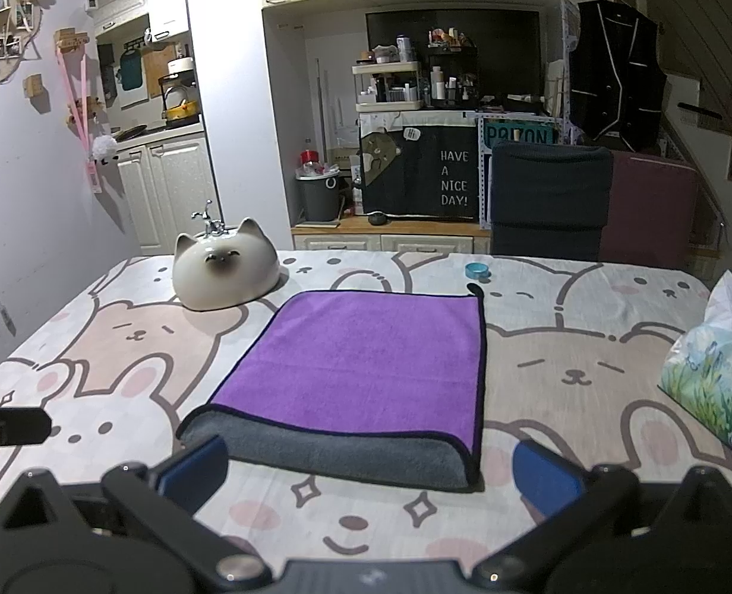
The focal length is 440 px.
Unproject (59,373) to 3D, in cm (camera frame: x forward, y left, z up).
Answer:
(55.3, 47.3, -10.5)

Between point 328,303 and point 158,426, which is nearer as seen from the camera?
point 158,426

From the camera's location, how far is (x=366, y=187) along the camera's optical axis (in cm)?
237.1

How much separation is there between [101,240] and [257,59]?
1365 millimetres

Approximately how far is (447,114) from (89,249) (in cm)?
170.6

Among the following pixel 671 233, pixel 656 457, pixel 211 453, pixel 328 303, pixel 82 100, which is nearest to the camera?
pixel 211 453

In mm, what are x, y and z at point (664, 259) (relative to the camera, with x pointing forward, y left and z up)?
(1782, -1437, 219)

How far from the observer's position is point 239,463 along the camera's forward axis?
0.397m

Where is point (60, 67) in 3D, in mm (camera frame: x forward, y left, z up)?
(902, 855, 677)

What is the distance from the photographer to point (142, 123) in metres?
2.765

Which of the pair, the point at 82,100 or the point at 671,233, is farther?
the point at 671,233

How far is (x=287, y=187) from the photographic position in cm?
240.1

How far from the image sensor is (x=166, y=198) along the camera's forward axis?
2.582 meters

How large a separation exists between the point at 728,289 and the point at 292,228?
7.547 ft

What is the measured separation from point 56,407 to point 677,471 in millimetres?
744

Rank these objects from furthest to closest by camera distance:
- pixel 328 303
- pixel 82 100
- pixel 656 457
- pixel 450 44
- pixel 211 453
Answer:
pixel 450 44 > pixel 82 100 > pixel 328 303 > pixel 656 457 > pixel 211 453

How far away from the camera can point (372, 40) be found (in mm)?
2231

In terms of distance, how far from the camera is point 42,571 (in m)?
0.042

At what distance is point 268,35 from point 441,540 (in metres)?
2.366

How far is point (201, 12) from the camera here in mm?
1916

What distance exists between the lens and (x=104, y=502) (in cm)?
7.4

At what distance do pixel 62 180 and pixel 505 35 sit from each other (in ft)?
7.244

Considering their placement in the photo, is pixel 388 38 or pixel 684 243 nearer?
pixel 684 243
